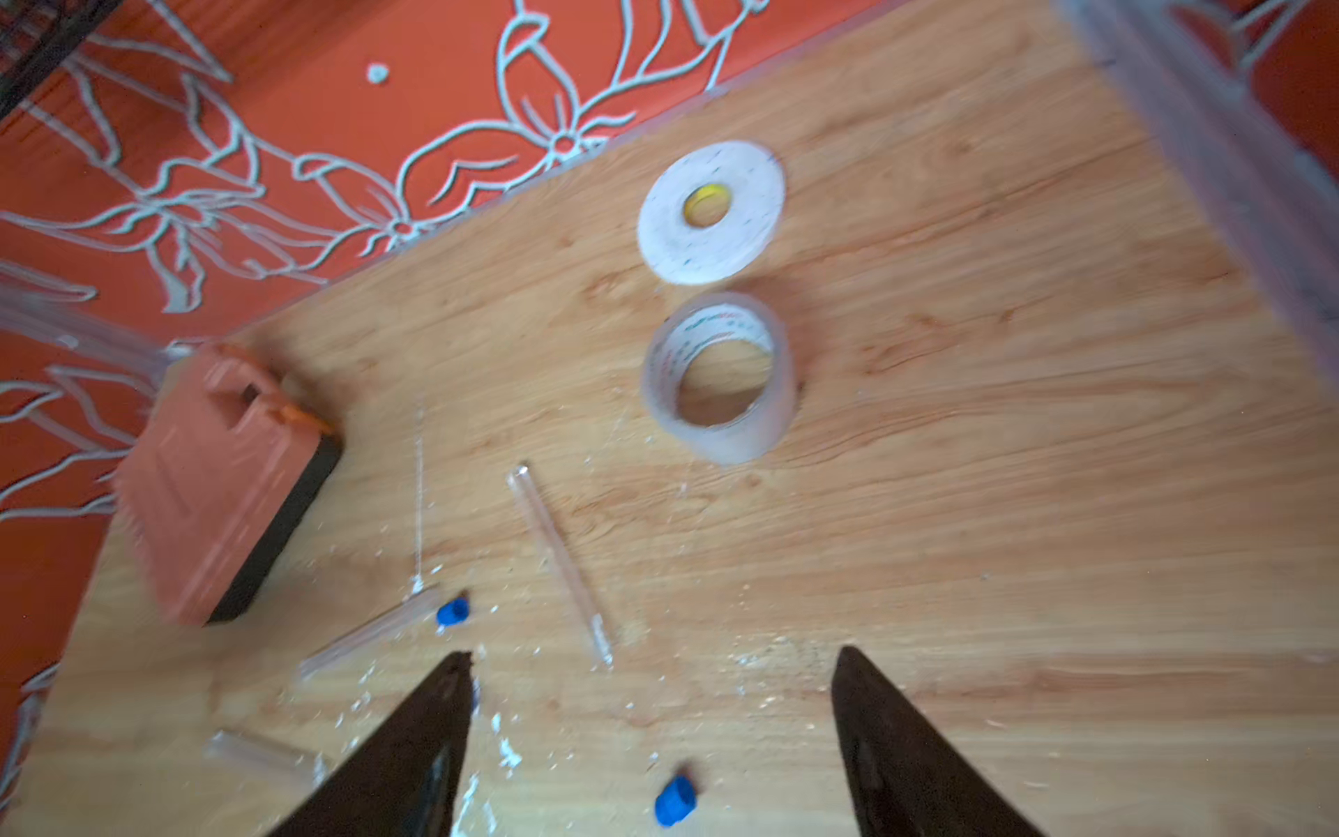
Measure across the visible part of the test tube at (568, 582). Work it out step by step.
Actual size ≈ 15.8 cm
Opposite edges: (513, 469), (611, 668)
Size in the image = √((611 - 513)² + (668 - 469)²) = 222 px
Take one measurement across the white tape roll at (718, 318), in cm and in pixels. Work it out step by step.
Actual size ≈ 10.2 cm
Opposite edges: (662, 324), (788, 427)
Size in the image = √((788 - 662)² + (427 - 324)²) = 163 px
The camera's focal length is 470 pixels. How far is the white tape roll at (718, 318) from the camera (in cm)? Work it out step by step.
Depth = focal length × actual size / size in the image = 470 × 10.2 / 163 = 29.4 cm
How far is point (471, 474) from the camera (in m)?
0.40
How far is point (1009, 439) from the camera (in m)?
0.25
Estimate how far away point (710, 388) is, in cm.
33.5
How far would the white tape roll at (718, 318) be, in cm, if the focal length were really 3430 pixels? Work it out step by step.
Depth = focal length × actual size / size in the image = 3430 × 10.2 / 163 = 214.6 cm
